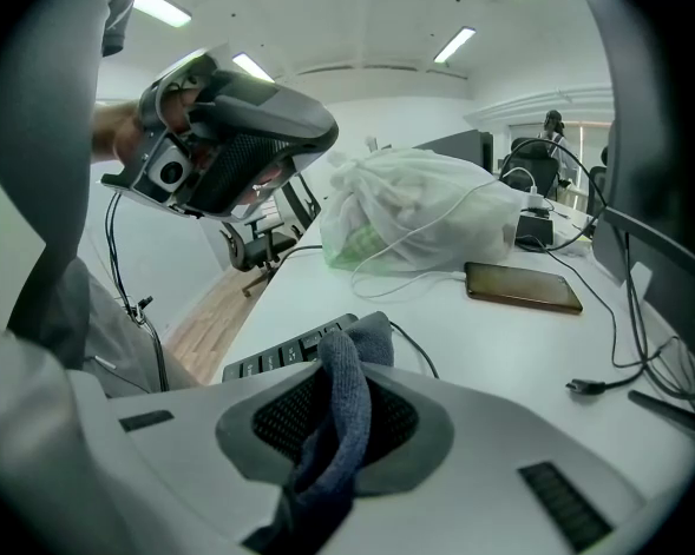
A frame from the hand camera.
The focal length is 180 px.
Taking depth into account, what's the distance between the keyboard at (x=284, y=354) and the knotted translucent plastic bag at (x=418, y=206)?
21.6 cm
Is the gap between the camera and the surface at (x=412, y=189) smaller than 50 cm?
Yes
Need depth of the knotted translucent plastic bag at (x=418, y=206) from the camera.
20.2 cm
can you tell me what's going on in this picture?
it's a fisheye view of an office desk with a stuffed plastic bag, a phone, a keyboard and some cables, while a gripper in front holds a blue-grey cloth and a hand holds up another grey device on the left.
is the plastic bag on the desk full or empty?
it looks full, bulging with things inside.
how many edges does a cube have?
twelve edges
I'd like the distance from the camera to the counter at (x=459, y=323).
16.0 cm
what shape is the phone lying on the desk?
it's a flat rectangle with rounded corners.
